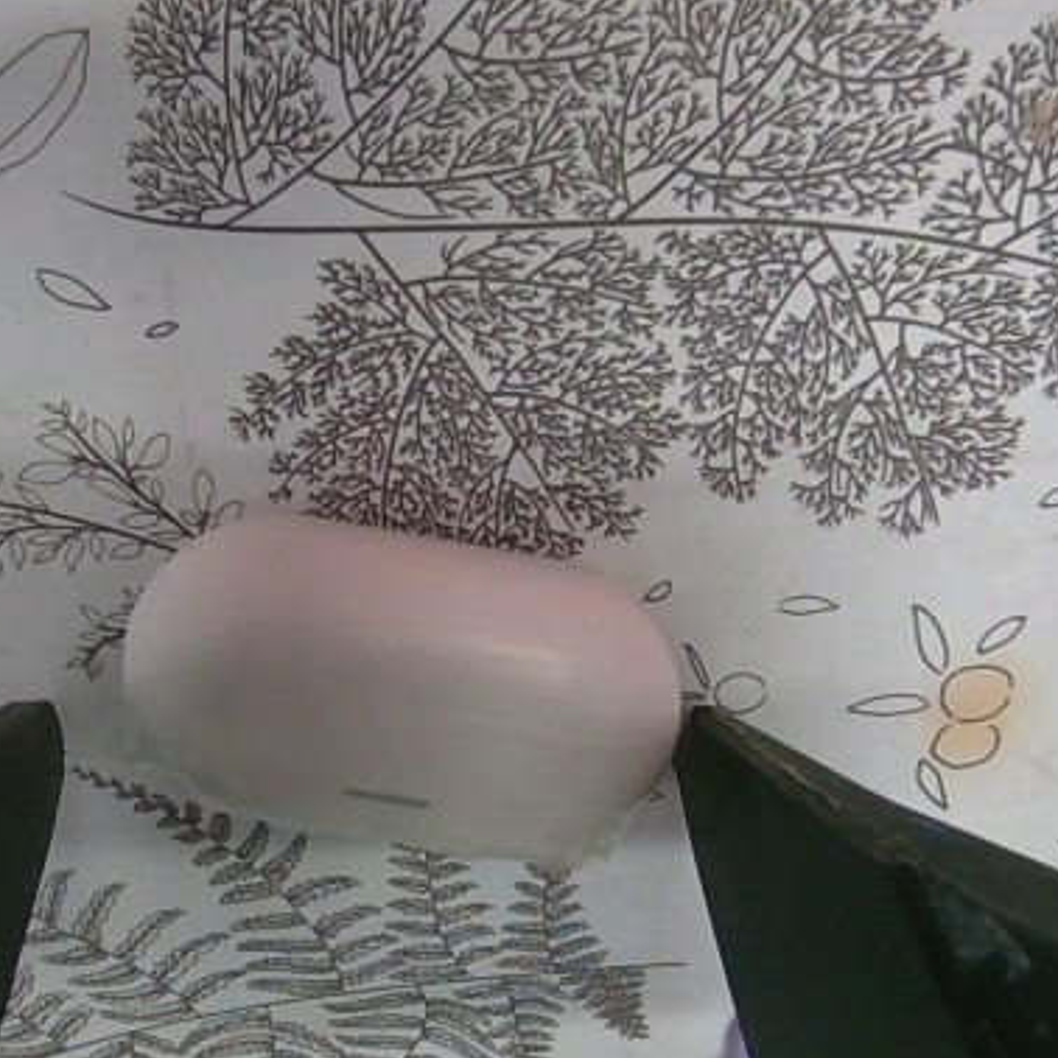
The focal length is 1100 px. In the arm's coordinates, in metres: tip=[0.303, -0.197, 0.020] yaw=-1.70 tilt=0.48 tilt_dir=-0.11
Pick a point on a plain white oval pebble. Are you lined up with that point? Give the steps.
Plain white oval pebble: pixel (398, 684)
Going straight down, the gripper lands at: (370, 736)
Gap right in the image ≈ 0.004 m
Gap up in the image ≈ 0.018 m
Image right, in the arm's axes = (cos(yaw), sin(yaw)) = (cos(-1.70), sin(-1.70)) = (-0.129, -0.992)
Image up, in the arm's axes = (-sin(yaw), cos(yaw)) = (0.992, -0.129)
Move = gap right × image right + gap up × image up = 0.004 × (-0.129, -0.992) + 0.018 × (0.992, -0.129) = (0.017, -0.006) m
New position = tip + move = (0.303, -0.197) + (0.017, -0.006) = (0.320, -0.203) m
Distance to move = √(0.017² + (-0.006)²) = 0.018 m
Lined up (within 0.02 m)? 0.018 < 0.02, so yes
